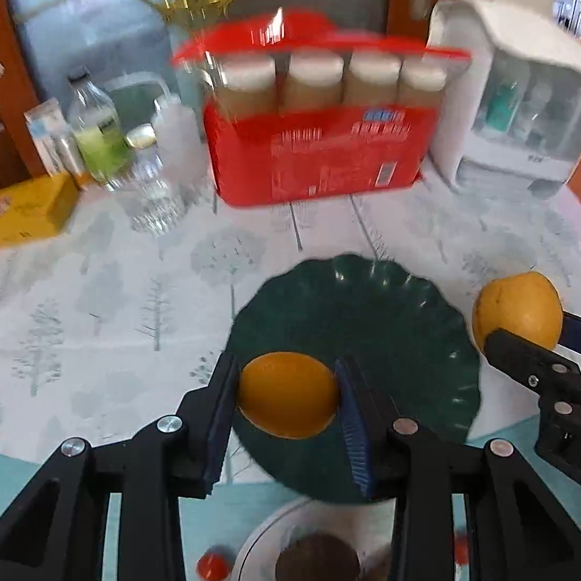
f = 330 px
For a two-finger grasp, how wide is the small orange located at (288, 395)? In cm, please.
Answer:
3.4 centimeters
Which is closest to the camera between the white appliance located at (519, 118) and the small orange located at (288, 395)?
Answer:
The small orange
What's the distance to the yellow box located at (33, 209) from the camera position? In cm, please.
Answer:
37.7 centimeters
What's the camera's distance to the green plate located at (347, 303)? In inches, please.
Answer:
12.9 inches
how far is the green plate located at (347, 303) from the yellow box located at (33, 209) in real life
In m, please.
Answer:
0.458 meters
